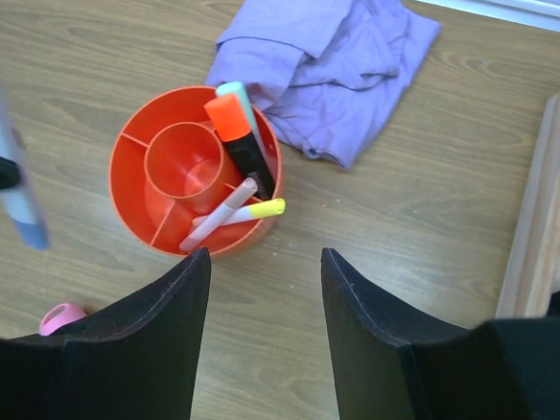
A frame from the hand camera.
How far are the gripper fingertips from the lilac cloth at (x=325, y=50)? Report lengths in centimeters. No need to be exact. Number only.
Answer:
31
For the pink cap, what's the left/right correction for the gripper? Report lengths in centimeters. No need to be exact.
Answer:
left 20
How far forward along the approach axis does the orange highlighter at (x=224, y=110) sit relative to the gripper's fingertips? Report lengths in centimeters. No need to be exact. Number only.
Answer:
17
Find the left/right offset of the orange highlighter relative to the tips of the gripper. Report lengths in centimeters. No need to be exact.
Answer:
left 4
